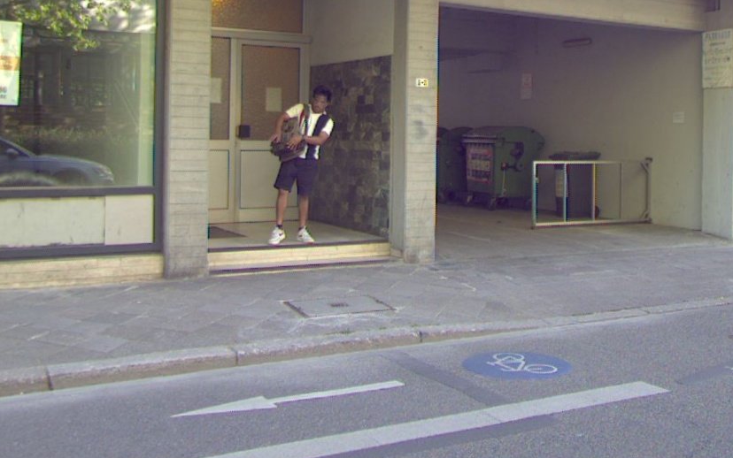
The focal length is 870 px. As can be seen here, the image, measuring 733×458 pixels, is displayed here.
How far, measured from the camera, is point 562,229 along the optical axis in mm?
11525

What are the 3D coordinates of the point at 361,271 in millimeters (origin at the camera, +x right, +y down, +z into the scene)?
(-37, 393, 8665)

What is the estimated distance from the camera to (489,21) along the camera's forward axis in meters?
16.0

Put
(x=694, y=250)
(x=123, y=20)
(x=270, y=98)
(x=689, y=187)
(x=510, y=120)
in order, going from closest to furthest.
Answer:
(x=123, y=20)
(x=694, y=250)
(x=270, y=98)
(x=689, y=187)
(x=510, y=120)

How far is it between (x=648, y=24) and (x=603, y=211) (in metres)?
2.89

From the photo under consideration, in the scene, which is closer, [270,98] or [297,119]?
[297,119]

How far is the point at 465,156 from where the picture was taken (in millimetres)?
15848

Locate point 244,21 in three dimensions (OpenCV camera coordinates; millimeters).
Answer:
(-1554, -2548, 10982)

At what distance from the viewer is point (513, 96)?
16.2 m

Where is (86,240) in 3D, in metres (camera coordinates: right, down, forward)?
(-2.51, 0.08, 7.99)

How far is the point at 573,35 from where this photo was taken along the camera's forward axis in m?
14.6

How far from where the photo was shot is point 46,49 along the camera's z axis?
1460 cm

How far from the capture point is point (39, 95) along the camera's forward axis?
1543cm

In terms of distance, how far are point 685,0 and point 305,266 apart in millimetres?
6940

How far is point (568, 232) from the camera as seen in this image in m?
11.4

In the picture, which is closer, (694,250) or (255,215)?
(694,250)

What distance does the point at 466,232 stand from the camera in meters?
11.2

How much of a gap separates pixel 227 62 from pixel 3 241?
4.09 meters

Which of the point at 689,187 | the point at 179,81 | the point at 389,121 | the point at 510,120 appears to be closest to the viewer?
the point at 179,81

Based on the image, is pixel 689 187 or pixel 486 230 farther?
pixel 689 187

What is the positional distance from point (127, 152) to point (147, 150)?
79 cm

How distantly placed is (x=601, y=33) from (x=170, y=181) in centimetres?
862

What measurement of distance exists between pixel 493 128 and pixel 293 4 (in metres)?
4.85
